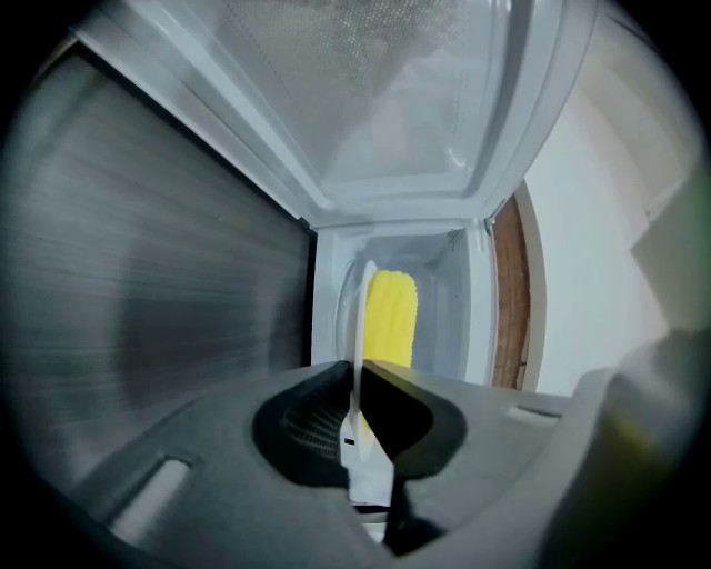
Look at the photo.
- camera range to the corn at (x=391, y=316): 0.13 m
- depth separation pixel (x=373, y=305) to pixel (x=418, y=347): 0.28 m
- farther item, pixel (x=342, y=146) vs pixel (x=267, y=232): pixel (x=267, y=232)
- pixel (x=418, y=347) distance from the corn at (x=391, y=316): 0.35 m
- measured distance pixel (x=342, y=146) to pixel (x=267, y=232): 0.12 m
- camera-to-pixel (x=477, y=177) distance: 0.11 m
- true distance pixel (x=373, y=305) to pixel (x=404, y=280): 0.04 m
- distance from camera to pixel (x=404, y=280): 0.14 m
